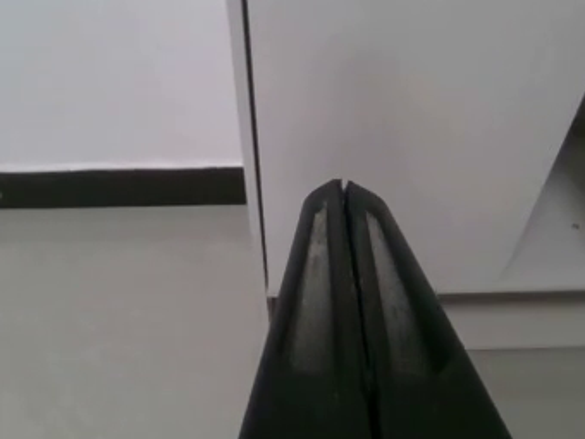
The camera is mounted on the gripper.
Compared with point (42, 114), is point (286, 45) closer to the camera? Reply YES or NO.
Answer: YES
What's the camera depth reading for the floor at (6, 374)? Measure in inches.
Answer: about 21.9 in
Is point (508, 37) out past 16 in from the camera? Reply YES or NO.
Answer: NO
